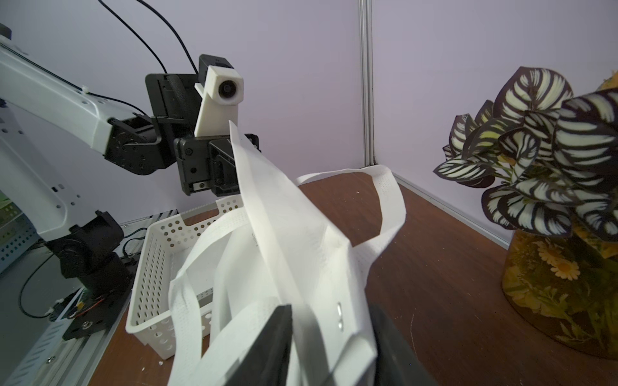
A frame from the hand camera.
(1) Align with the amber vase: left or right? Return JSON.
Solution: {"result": "right"}
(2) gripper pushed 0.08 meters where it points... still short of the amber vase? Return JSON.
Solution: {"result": true}
